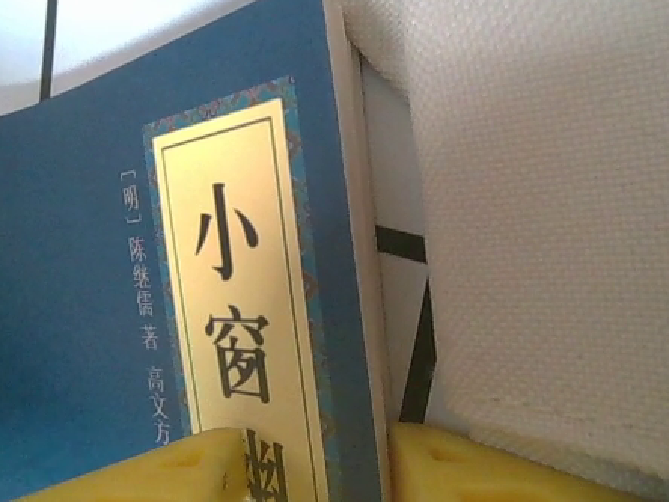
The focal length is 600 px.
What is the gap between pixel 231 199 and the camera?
87 mm

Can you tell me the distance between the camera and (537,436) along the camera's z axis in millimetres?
74

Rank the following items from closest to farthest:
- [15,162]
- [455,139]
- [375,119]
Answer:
[455,139] → [375,119] → [15,162]

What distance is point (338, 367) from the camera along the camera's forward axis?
0.080 metres

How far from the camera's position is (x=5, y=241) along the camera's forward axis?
122 mm

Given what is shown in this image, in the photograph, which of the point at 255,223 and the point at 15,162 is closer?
the point at 255,223

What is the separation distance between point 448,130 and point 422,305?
1.19 inches

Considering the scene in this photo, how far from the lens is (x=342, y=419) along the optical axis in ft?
0.263

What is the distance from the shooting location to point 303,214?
0.263 feet

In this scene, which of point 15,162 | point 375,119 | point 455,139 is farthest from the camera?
point 15,162

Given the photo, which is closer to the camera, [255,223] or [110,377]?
[255,223]

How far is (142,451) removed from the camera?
0.345 ft

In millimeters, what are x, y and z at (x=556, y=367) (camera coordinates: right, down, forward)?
(23, 12, 64)

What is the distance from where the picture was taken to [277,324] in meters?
0.085

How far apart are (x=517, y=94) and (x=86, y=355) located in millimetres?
90

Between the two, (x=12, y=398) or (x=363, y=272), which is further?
(x=12, y=398)

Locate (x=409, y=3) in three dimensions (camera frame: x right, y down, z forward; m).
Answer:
(0.008, -0.028, 0.068)

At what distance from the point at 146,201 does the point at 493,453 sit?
2.59 inches

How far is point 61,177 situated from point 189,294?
0.040 metres

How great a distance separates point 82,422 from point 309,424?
55 mm

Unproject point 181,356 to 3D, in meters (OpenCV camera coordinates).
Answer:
(-0.025, 0.017, 0.097)

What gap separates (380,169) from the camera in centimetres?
9.2

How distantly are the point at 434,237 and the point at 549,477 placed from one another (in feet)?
0.105
